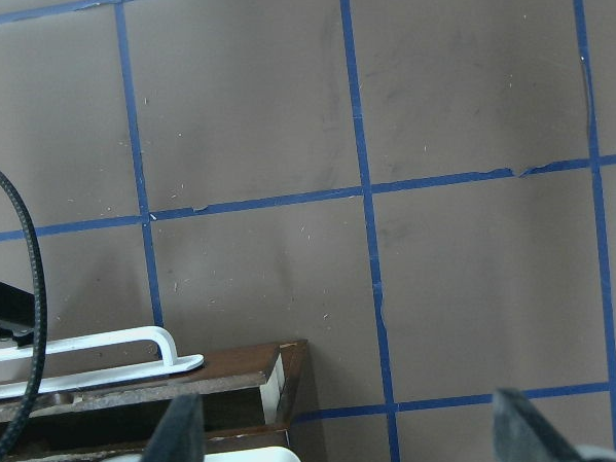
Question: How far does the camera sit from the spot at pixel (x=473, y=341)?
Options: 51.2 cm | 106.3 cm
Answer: 51.2 cm

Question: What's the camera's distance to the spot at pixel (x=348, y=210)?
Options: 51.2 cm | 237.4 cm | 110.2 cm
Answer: 51.2 cm

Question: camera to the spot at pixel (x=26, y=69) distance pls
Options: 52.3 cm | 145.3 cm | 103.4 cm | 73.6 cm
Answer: 52.3 cm

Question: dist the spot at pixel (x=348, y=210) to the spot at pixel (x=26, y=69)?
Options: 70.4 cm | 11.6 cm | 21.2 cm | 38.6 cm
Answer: 38.6 cm

